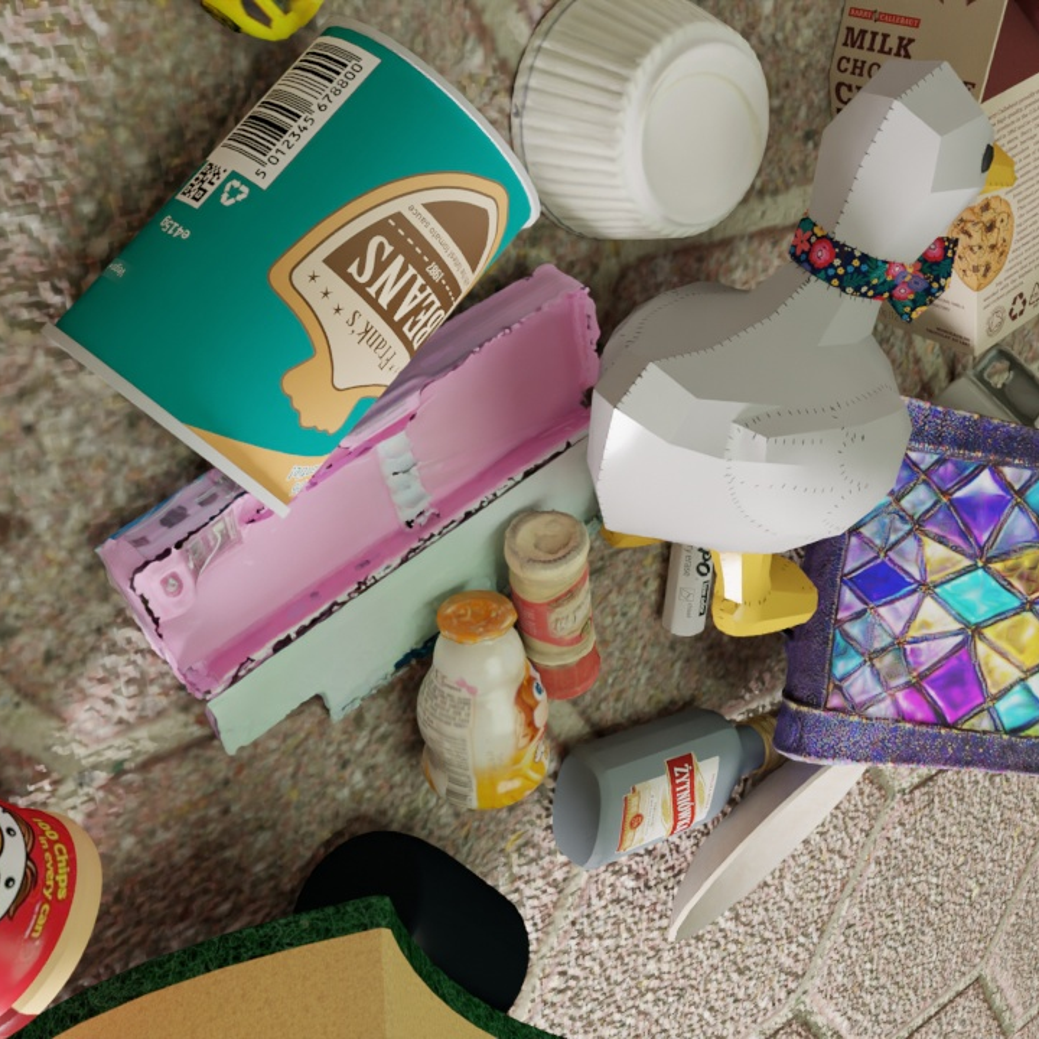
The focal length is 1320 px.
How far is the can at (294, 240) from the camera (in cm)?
46.8
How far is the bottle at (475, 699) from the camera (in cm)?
63.6
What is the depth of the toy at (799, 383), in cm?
59.2
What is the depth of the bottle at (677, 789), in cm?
79.3
